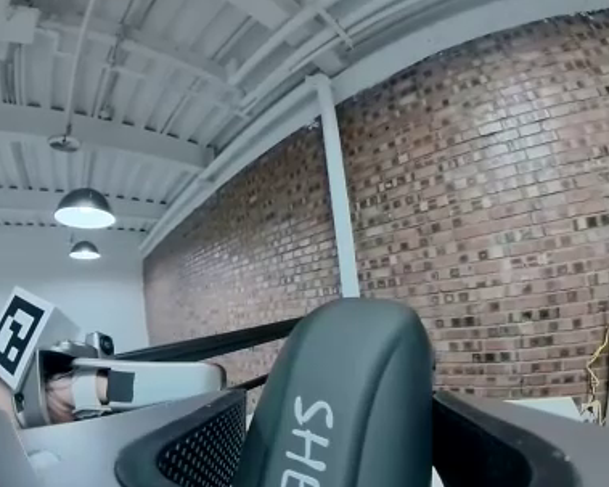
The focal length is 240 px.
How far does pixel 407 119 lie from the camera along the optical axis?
1.273 m

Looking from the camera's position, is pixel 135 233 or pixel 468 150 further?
pixel 135 233

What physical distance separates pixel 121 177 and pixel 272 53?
2.850 m

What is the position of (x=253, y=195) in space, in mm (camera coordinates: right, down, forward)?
(-473, -445, 2238)

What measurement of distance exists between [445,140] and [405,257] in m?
0.663

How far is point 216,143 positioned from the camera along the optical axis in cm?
288.6

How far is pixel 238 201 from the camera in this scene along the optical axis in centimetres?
240.1

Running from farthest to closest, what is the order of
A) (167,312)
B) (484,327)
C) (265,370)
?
(167,312) → (265,370) → (484,327)

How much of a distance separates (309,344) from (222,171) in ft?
9.314

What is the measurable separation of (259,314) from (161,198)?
10.711 ft

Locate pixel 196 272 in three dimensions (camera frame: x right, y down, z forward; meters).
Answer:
(-1.383, 0.346, 3.007)

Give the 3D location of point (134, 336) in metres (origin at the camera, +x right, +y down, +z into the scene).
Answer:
(-4.012, 2.023, 4.852)

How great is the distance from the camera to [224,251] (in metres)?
2.526

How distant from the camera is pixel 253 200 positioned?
7.297 ft

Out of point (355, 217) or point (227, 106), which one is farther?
point (227, 106)

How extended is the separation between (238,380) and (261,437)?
2613 mm

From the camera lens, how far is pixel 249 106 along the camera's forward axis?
1861 millimetres

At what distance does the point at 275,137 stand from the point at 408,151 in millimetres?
1221

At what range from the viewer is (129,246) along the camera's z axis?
5.120 metres

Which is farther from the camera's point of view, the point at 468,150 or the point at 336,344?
the point at 468,150

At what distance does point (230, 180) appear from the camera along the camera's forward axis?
8.408ft

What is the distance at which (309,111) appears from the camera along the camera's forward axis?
181.0 centimetres

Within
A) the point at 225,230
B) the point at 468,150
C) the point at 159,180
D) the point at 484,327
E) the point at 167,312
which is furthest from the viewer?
the point at 167,312
